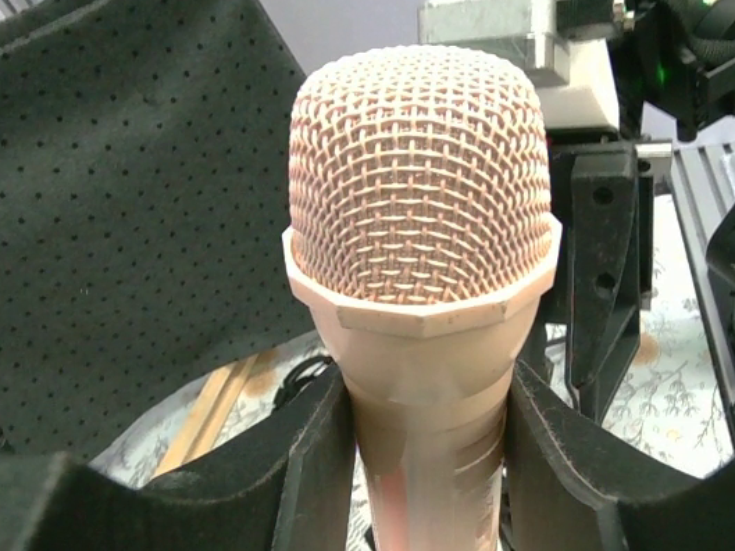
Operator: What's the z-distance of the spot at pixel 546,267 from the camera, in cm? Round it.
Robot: 10 cm
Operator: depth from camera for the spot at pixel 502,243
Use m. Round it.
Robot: 0.09 m
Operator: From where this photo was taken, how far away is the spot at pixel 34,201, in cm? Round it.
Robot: 47 cm
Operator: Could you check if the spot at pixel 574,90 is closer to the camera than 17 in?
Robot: Yes
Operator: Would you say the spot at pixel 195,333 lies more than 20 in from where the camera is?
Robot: Yes
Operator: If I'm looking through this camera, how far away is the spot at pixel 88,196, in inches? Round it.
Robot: 19 in
